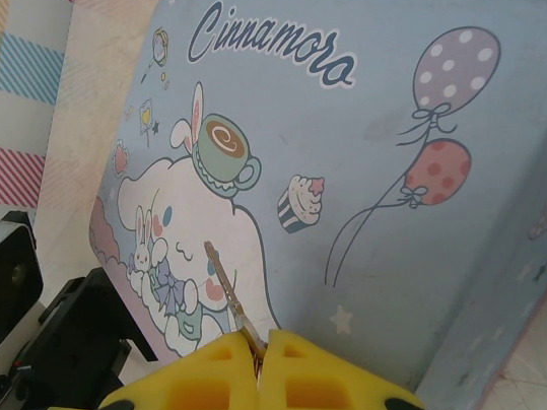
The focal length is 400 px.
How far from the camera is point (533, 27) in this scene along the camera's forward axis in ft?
0.23

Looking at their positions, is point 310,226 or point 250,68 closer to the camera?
point 310,226

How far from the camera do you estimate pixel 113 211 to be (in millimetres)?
185

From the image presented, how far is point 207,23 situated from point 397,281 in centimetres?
11.5

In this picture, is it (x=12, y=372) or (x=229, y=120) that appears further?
(x=12, y=372)

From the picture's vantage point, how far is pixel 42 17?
24.50 inches

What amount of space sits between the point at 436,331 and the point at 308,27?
0.08 m

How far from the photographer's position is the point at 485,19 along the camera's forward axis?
75mm

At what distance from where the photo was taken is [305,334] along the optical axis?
9.4 centimetres

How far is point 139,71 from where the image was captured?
7.24 inches

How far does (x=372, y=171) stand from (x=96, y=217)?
15.8 centimetres

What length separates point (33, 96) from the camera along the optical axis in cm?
62.6

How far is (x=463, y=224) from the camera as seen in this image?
7.3 centimetres

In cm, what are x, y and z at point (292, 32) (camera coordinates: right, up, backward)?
(0.5, 4.8, -11.1)

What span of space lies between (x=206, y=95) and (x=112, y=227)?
8.5 centimetres

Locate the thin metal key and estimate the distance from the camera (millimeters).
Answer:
(228, 290), 112 millimeters

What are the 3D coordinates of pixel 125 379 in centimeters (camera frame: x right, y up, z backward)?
(-11.9, -13.9, -31.1)

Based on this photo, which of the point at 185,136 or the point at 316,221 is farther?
the point at 185,136
